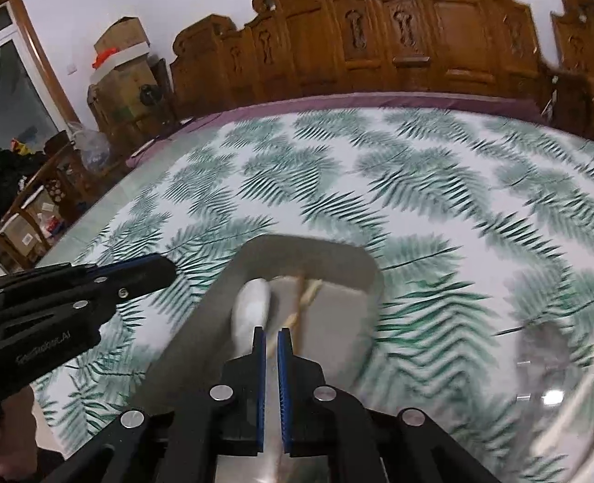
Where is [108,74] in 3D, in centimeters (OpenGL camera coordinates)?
(-120.8, 117.0, -135.4)

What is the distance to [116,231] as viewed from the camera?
1.603ft

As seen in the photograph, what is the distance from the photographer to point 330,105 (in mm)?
1061

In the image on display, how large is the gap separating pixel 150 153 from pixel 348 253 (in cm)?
143.6

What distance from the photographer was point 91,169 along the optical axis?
4.679 ft

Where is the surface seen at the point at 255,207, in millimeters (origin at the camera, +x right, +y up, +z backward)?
(-57, 48, -392)

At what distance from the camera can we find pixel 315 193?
38.2cm

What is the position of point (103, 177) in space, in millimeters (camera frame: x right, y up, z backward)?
(-1225, 448, -1493)

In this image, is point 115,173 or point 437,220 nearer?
point 437,220

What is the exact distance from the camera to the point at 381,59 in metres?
1.02

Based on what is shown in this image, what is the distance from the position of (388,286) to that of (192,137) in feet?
2.66

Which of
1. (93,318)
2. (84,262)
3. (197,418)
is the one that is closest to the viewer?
(197,418)

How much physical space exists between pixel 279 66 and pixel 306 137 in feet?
3.32

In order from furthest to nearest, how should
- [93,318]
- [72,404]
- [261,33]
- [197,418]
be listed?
[261,33] > [72,404] > [93,318] > [197,418]

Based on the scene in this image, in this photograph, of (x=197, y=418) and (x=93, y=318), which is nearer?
(x=197, y=418)

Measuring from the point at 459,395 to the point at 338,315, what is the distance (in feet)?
0.39

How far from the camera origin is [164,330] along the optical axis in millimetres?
266

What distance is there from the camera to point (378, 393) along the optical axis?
17.3 centimetres

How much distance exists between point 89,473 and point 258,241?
21.9 centimetres

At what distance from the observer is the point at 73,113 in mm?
1496

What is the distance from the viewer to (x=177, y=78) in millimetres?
1621

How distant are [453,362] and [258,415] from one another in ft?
0.55
